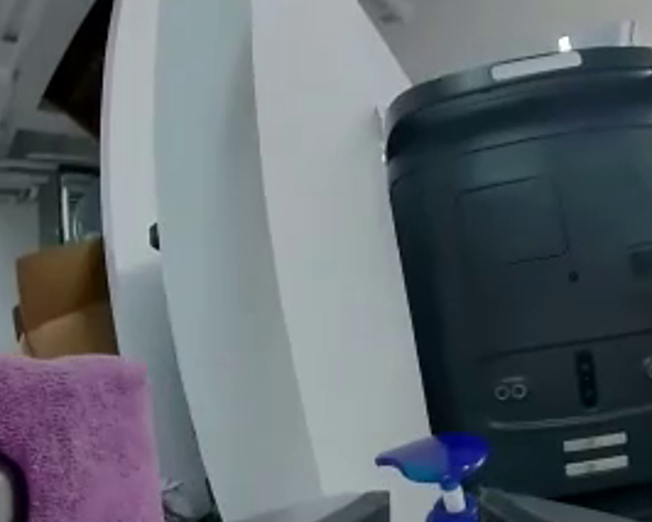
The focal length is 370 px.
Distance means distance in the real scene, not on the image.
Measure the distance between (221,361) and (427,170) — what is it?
15.80 inches

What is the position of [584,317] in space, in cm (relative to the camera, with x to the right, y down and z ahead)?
(35.8, 7.3, 43.1)

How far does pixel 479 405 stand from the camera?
50.0 centimetres

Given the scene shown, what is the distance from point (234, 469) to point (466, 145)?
54.6 cm

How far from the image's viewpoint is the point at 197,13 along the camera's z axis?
446mm

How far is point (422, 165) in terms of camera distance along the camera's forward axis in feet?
1.863

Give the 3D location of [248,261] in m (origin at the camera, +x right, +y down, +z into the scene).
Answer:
(-0.075, -0.001, 0.368)

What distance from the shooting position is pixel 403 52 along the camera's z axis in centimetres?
546.9

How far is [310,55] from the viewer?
44.8 cm

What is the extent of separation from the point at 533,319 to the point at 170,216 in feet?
1.645

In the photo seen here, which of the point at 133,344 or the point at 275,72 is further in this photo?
the point at 133,344

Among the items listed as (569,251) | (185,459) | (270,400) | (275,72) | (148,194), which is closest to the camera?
(270,400)

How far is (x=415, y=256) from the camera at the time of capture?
569 mm

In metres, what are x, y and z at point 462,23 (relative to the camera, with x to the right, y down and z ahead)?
(1.841, -3.655, 4.938)

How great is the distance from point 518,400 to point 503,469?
0.120 m

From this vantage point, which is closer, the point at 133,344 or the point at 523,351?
the point at 523,351

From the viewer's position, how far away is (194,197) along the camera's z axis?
426 millimetres

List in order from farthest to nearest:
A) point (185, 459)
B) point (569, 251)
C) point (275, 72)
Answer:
point (185, 459)
point (569, 251)
point (275, 72)

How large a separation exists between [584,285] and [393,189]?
334mm

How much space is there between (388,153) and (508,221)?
231 millimetres

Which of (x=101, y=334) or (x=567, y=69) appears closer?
(x=567, y=69)

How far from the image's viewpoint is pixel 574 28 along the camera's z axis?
4196mm

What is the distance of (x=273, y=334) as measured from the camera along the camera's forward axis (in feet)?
1.144
